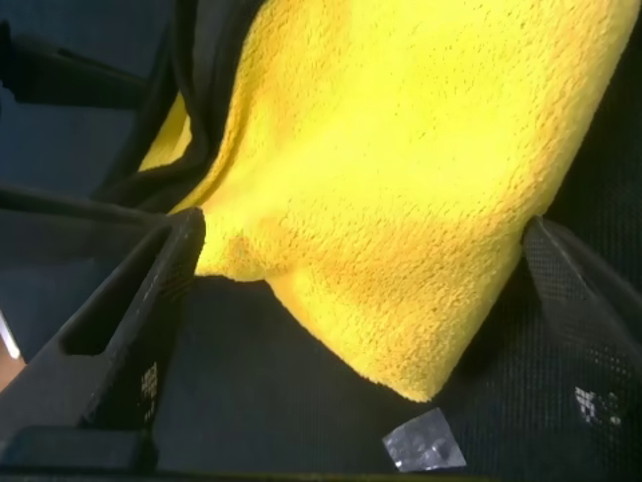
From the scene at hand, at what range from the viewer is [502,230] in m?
0.117

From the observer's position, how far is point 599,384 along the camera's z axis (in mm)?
87

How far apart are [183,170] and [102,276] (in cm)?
14.1

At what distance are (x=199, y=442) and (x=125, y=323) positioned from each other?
0.556ft

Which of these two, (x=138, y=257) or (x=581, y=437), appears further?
(x=581, y=437)

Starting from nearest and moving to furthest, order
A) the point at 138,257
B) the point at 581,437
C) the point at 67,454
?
the point at 67,454, the point at 138,257, the point at 581,437

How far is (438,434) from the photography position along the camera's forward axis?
0.158m

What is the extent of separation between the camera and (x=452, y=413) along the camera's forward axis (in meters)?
0.155

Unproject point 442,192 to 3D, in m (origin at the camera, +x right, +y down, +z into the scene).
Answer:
(0.034, -0.014, 0.121)

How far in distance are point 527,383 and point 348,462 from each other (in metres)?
0.082

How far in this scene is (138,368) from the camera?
83 mm

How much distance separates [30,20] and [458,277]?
15.67 inches

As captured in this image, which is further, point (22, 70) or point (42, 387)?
point (22, 70)

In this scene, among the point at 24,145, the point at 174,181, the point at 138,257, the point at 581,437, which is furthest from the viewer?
the point at 24,145

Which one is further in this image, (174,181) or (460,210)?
(174,181)

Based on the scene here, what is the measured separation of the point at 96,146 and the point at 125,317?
0.794 ft

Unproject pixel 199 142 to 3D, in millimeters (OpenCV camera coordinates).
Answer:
(-49, -40, 177)

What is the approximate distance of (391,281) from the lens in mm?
131

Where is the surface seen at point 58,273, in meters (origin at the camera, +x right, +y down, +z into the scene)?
(-0.187, 0.023, 0.308)

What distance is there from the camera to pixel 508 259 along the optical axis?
121 mm

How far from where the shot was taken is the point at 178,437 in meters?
0.235

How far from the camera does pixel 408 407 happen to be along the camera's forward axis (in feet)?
0.542

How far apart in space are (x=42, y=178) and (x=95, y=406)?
31.8 cm
